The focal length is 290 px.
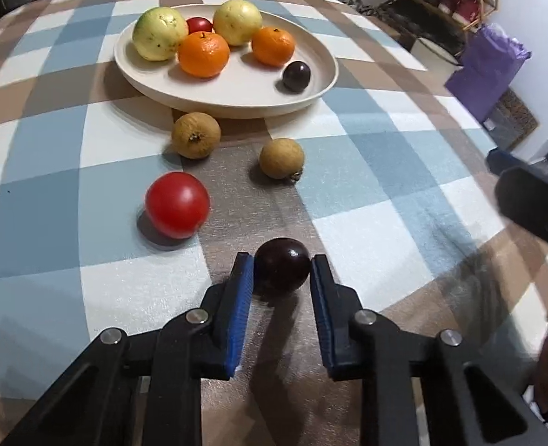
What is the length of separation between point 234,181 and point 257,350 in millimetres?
96

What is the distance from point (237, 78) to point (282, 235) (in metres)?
0.14

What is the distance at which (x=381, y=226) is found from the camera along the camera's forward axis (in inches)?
7.01

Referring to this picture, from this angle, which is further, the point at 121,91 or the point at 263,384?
the point at 121,91

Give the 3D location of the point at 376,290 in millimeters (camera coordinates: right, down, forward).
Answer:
(58, 40, 154)

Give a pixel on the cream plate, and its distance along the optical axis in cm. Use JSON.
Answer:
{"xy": [322, 54], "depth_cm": 24.1}

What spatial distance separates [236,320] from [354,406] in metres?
0.09

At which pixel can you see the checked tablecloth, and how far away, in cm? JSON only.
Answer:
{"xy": [34, 185], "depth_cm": 13.0}

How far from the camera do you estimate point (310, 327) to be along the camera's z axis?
0.14 m

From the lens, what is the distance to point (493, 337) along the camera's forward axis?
15.3 centimetres

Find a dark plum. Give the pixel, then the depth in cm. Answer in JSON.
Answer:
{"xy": [281, 272], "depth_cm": 12.3}

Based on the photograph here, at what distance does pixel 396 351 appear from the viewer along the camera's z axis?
0.216 feet

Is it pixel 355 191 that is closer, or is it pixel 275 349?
pixel 275 349

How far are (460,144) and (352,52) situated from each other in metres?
0.18

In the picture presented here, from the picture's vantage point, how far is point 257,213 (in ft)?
0.53

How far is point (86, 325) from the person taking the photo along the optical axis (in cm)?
10.7

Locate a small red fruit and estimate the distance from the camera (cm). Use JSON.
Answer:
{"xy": [200, 25], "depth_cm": 21.2}

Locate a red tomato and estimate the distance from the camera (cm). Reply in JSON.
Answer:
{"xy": [177, 204], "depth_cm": 12.2}

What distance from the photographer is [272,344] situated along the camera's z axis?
0.13 meters

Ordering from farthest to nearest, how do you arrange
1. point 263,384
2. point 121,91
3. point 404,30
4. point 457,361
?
point 404,30 > point 121,91 > point 263,384 > point 457,361

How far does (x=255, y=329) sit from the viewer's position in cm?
12.9

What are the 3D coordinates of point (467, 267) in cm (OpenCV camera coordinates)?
(14.5, 3.8, 17.9)
